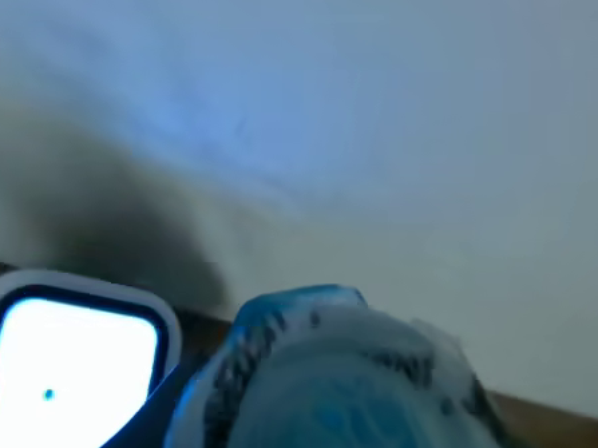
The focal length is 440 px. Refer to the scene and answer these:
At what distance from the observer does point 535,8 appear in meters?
0.16

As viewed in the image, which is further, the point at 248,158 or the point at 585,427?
the point at 585,427

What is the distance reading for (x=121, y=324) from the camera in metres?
0.19

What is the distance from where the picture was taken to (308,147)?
197mm

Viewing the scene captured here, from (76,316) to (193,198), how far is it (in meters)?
0.07

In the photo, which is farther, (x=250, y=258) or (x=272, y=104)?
(x=250, y=258)

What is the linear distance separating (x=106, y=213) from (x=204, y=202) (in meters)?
0.05

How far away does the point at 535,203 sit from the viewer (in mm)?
247

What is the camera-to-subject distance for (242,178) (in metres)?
0.21

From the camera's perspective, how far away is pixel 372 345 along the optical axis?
0.08 m

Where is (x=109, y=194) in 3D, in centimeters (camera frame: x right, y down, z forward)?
(-9.1, -1.4, 20.8)

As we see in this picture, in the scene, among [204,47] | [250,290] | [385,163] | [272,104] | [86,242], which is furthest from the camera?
[250,290]

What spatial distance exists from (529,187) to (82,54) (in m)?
0.22

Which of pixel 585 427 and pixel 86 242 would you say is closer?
pixel 86 242

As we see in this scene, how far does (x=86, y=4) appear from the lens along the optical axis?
0.14 m

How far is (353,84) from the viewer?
0.573 feet

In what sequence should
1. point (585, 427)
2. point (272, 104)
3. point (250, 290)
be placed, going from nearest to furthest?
point (272, 104) → point (250, 290) → point (585, 427)

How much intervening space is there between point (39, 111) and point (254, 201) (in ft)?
0.33

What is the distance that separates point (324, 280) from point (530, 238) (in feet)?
0.44

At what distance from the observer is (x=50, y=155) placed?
0.19 meters

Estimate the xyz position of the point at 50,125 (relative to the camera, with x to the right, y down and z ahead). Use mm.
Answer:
(-102, -41, 177)

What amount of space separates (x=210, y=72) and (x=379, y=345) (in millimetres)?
127

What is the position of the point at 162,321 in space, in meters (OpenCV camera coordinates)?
(-0.064, 0.046, 0.203)
